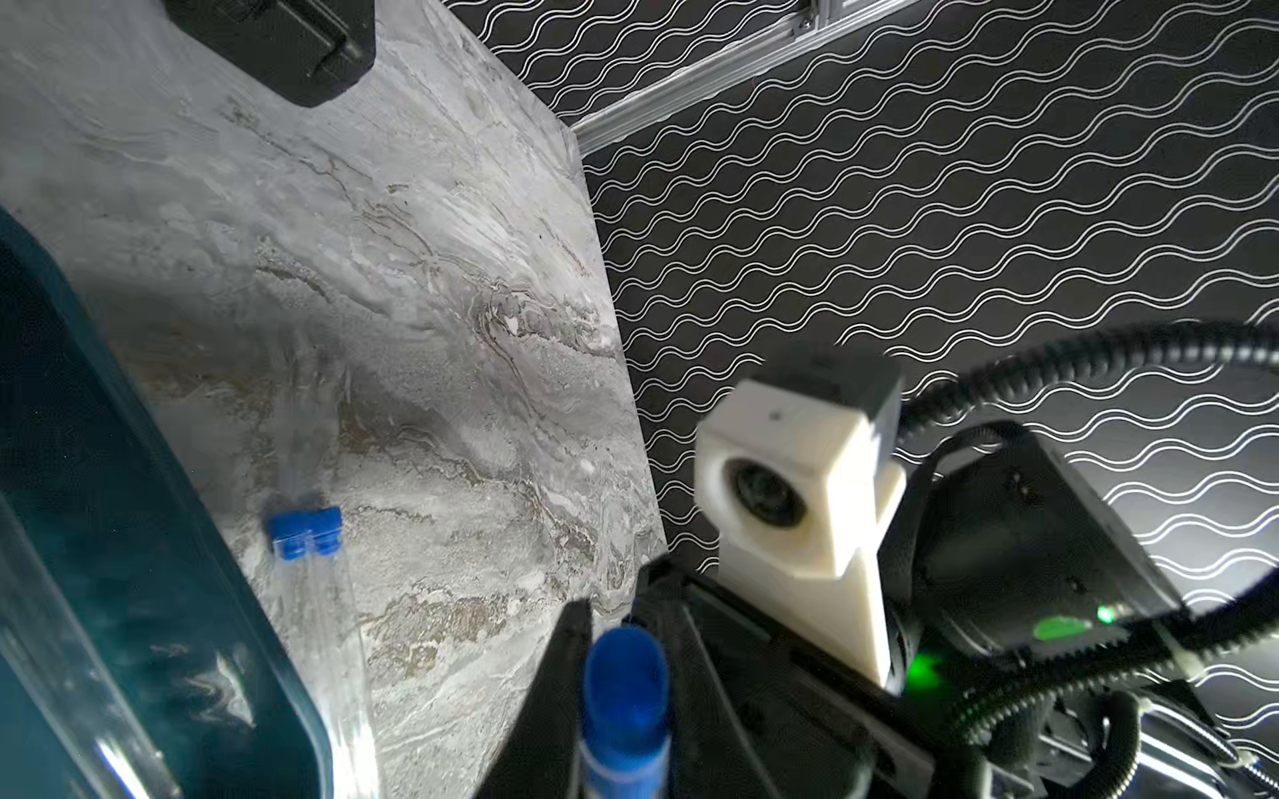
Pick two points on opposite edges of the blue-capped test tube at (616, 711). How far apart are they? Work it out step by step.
True span ≈ 1.3 cm
Endpoints: (582, 711), (669, 711)
Apparent span = 669 - 582 = 87 px
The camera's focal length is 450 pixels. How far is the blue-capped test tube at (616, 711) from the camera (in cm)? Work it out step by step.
Distance = focal length × true span / apparent span = 450 × 1.3 / 87 = 6.7 cm
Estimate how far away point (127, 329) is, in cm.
17.8
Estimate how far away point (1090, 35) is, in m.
0.533
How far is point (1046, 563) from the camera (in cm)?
14.3
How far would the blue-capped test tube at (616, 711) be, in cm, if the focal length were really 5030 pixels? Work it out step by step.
Distance = focal length × true span / apparent span = 5030 × 1.3 / 87 = 75.2 cm
